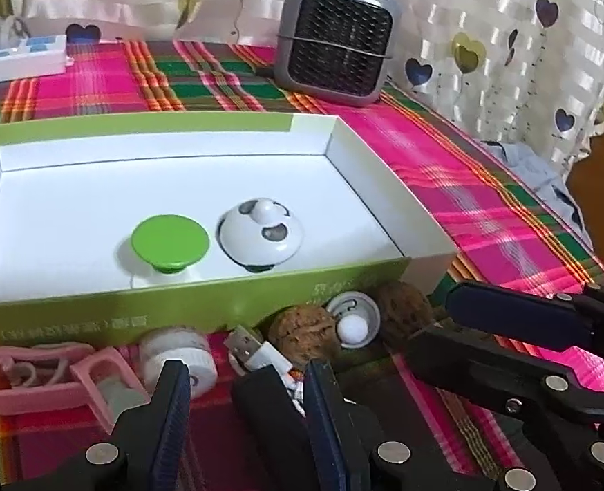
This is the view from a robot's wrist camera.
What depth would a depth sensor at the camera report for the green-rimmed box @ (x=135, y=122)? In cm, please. 24.6 centimetres
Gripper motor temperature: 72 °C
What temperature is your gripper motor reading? My gripper motor is reading 72 °C.
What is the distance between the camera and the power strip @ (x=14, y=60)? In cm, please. 32.4 centimetres
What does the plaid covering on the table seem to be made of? Woven fabric
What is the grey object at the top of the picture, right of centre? A small heater
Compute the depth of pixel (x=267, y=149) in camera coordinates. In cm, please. 30.3 centimetres
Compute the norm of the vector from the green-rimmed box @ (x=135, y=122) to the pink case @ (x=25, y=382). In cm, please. 17.4 centimetres
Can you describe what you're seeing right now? I see a table with a bright plaid cloth, holding an open shallow box with a green knob-like object and a white lid-like one inside, with walnuts and other small items in front and a small grey heater behind.
